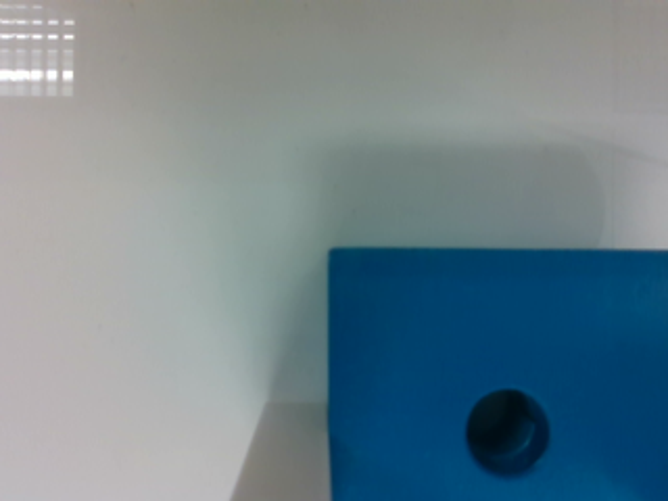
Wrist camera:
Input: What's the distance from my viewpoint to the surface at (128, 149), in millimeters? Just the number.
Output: 149
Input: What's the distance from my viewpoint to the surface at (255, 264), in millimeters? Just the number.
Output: 150
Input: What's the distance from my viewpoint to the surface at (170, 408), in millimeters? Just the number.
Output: 150
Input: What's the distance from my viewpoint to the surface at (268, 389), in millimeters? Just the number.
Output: 150
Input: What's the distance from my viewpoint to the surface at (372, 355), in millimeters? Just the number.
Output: 124
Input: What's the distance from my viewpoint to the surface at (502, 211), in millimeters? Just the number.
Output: 150
